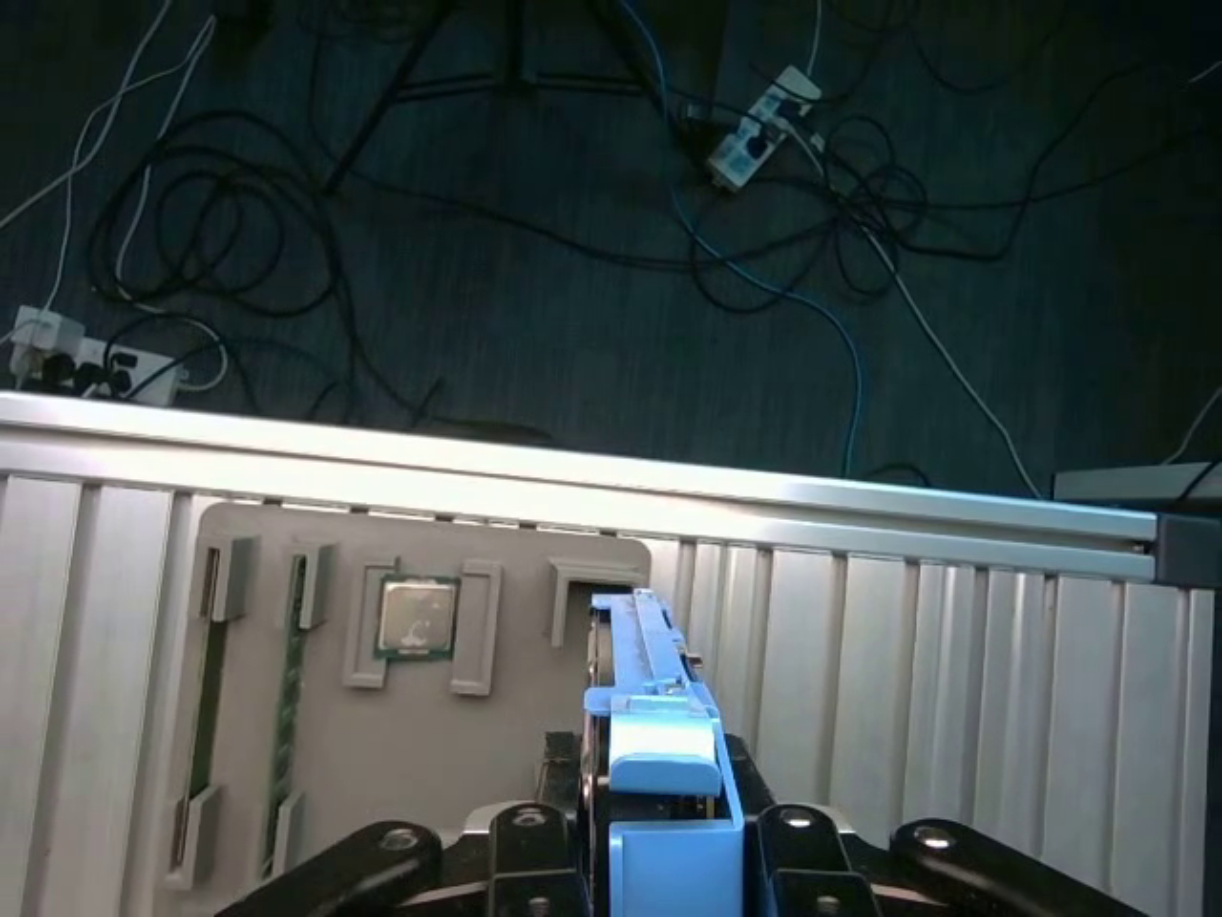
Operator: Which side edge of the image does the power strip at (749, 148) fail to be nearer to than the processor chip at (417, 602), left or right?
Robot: left
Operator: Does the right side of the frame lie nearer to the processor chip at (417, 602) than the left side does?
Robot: no
